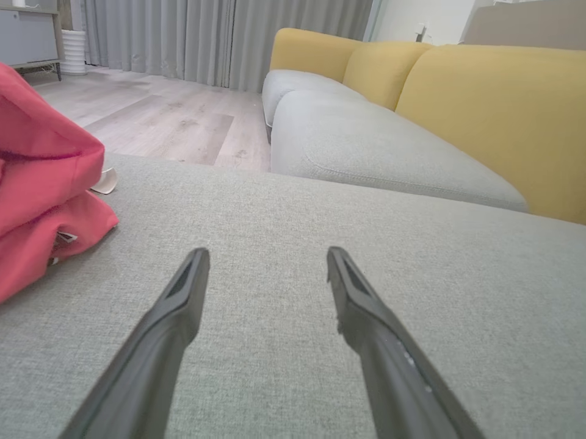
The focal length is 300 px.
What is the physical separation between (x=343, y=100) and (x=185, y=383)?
1293 millimetres

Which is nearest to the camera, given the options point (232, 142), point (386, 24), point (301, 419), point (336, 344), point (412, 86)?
point (301, 419)

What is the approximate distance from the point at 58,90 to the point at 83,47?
789 millimetres

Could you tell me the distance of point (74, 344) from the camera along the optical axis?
0.495ft

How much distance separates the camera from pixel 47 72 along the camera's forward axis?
7.899ft

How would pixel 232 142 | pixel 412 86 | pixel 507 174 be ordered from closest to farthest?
pixel 507 174
pixel 412 86
pixel 232 142

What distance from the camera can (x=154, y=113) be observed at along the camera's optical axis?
1.93 meters

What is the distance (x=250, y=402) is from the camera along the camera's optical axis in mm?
150

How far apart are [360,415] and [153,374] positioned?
13.8 cm

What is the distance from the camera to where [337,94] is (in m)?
1.46

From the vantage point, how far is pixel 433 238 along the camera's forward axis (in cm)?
32.8

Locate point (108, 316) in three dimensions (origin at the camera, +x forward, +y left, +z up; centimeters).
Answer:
(17.0, 11.2, -5.9)

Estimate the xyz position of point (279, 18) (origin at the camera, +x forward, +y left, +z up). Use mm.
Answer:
(3178, 144, 2107)

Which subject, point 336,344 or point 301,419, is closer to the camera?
point 301,419

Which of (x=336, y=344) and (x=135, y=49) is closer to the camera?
(x=336, y=344)

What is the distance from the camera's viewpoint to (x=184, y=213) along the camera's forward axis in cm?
28.0

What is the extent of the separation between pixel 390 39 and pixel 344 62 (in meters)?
0.43

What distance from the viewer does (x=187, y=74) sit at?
3.31m

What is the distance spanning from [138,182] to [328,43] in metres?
2.69

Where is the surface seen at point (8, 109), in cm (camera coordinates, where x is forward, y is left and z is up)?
(15.8, 16.6, 6.5)

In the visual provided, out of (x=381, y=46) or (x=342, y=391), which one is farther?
(x=381, y=46)

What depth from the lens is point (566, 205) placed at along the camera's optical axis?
0.71m

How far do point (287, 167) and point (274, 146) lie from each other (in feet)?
1.37
